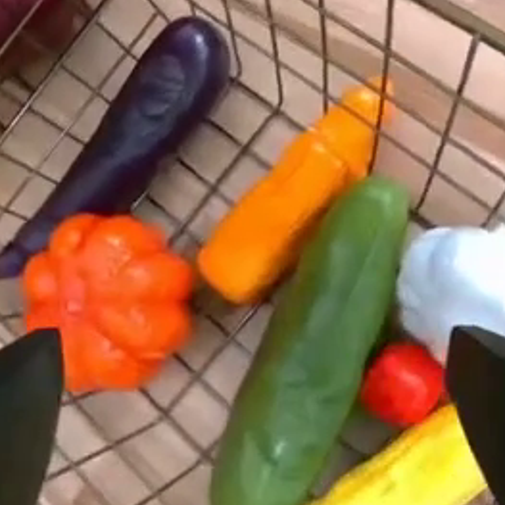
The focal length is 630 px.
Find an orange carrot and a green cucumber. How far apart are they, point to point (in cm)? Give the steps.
Orange carrot: pixel (302, 189), depth: about 27.4 cm
Green cucumber: pixel (312, 361), depth: about 25.3 cm
Difference across the image: about 7.2 cm
Depth difference = 27.4 - 25.3 = 2.1 cm
Straight-line distance = sqrt(difference across the image^2 + depth difference^2) = sqrt(7.2^2 + 2.1^2) = 7.5 cm
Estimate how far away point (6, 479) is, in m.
0.083
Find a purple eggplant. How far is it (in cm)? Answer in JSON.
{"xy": [139, 129], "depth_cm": 30.0}
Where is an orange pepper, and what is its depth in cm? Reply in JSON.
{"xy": [104, 300], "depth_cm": 26.3}
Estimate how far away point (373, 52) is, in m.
0.307
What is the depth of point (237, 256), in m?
0.277
